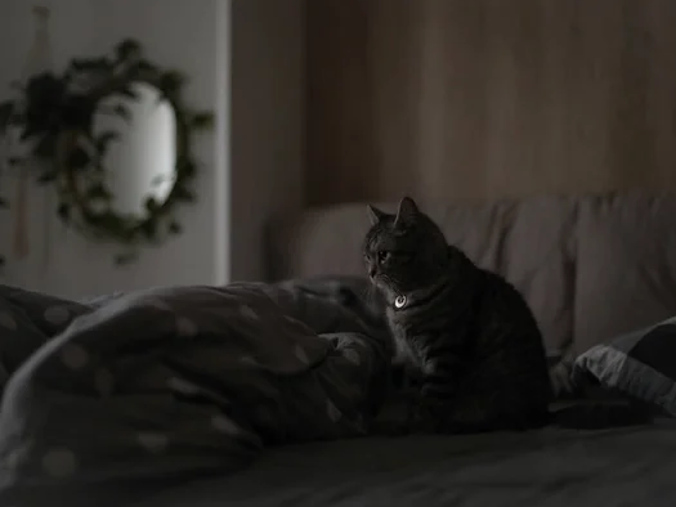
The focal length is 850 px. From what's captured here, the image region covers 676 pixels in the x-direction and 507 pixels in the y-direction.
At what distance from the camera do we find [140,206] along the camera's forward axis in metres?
2.86

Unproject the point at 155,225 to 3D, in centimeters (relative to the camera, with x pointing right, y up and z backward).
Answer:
(-60, 9, -282)

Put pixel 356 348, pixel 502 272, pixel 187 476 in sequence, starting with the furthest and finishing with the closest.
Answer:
pixel 502 272 → pixel 356 348 → pixel 187 476

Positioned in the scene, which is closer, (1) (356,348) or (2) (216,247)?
(1) (356,348)

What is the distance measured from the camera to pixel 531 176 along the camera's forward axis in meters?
2.40

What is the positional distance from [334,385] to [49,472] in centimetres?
46

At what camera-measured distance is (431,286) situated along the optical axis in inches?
59.7

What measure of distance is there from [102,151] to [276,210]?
0.69 meters

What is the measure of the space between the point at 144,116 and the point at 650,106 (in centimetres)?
161

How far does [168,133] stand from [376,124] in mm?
696

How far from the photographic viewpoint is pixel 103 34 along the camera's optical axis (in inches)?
116

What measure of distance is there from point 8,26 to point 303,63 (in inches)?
46.2

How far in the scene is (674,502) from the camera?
0.83 meters

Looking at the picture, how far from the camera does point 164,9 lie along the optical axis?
2.85 metres

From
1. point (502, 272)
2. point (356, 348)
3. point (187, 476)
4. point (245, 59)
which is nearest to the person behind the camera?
point (187, 476)

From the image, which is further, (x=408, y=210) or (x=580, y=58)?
(x=580, y=58)

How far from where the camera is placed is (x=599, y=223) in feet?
6.58

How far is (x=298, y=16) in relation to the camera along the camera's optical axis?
2.82m

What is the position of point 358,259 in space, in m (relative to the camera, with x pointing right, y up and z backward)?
(0.06, -0.02, -2.37)

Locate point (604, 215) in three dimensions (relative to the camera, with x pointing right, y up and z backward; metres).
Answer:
(0.63, 0.09, -2.01)

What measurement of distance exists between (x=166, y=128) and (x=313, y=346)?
1.73m

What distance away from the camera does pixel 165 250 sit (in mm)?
2812

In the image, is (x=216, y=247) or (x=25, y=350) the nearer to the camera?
(x=25, y=350)
